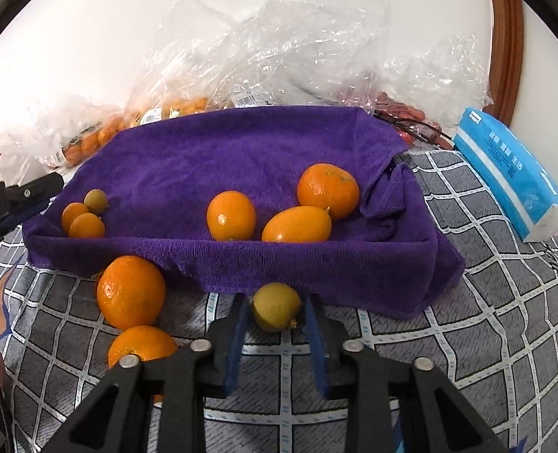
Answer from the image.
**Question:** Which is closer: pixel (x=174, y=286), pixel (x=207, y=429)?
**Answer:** pixel (x=207, y=429)

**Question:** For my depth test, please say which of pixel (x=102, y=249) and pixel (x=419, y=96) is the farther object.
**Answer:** pixel (x=419, y=96)

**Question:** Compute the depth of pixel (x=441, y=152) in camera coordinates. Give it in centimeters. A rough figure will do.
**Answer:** 22 cm

